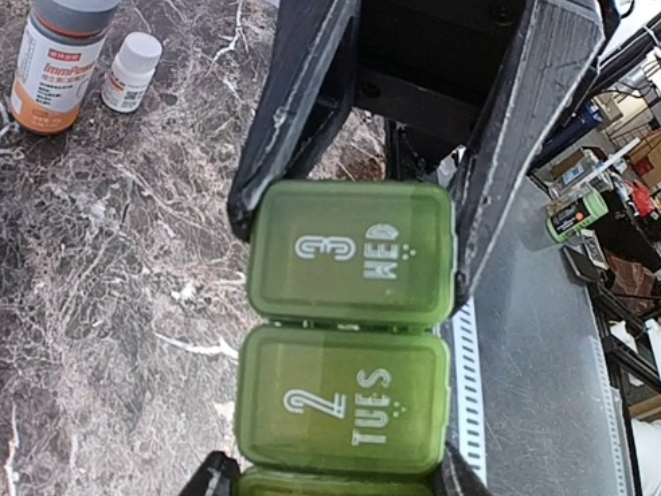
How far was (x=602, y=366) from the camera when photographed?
2.129 feet

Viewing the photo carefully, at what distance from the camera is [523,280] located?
0.596 m

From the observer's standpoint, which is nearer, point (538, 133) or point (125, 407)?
point (538, 133)

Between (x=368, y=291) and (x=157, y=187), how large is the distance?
266 millimetres

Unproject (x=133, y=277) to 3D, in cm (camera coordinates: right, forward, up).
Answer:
(-12.2, 26.9, -1.9)

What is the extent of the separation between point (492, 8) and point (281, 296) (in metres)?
0.091

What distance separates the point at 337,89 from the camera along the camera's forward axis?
0.135m

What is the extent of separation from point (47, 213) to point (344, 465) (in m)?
0.253

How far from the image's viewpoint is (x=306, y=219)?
9.2cm

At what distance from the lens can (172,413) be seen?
0.243 m

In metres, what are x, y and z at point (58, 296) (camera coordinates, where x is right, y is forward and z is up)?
(-0.155, 0.232, -0.029)

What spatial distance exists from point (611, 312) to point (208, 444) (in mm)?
807

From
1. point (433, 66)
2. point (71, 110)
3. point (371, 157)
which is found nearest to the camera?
point (433, 66)

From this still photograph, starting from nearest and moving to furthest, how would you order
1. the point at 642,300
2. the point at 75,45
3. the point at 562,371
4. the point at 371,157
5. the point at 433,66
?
1. the point at 433,66
2. the point at 75,45
3. the point at 371,157
4. the point at 562,371
5. the point at 642,300

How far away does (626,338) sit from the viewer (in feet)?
2.443

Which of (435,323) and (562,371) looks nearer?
(435,323)

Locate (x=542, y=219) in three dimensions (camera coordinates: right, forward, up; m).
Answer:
(0.382, 0.772, 0.048)

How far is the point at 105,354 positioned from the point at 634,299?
11.981ft

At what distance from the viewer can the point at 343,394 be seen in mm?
83

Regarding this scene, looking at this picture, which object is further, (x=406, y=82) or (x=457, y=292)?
(x=406, y=82)

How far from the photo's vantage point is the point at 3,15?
282mm

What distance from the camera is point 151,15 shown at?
398 mm

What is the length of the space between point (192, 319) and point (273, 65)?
218mm
